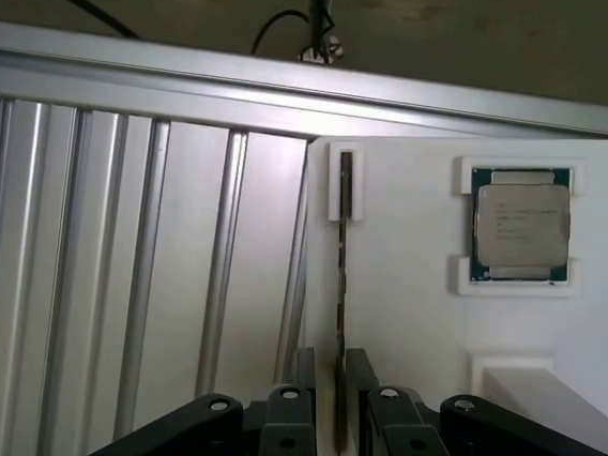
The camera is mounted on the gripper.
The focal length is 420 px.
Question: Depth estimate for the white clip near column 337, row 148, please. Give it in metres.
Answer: 0.180 metres

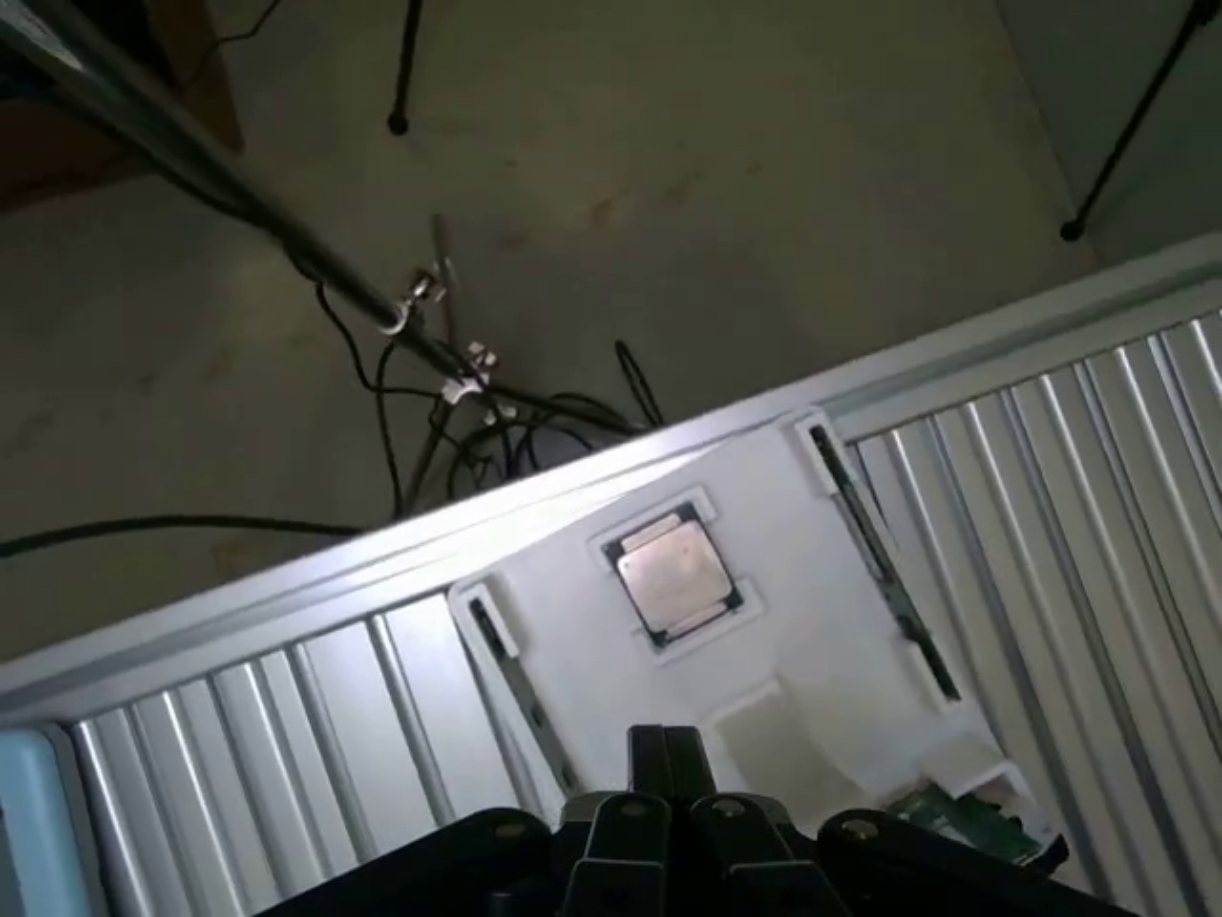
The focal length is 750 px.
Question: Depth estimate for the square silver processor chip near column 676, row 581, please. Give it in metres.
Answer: 0.332 metres

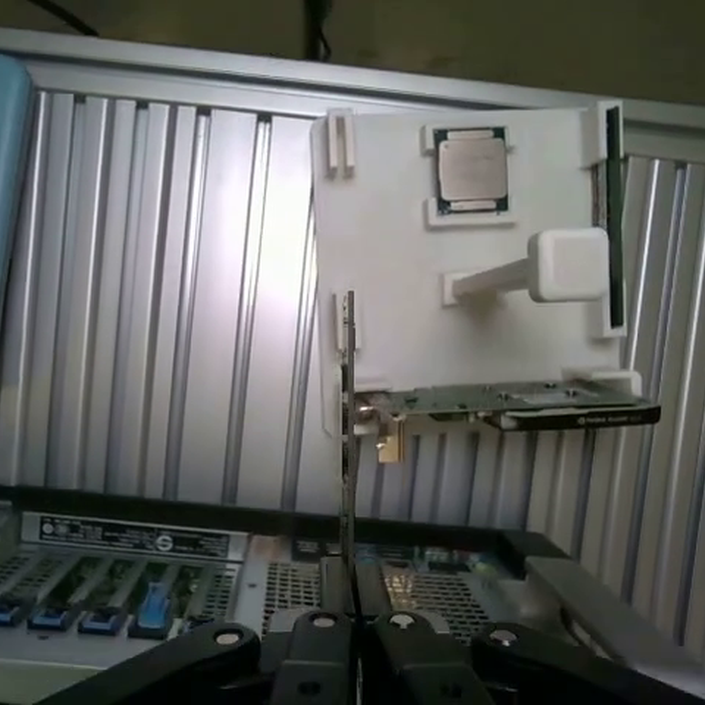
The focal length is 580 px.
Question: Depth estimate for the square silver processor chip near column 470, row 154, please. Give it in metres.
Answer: 0.359 metres

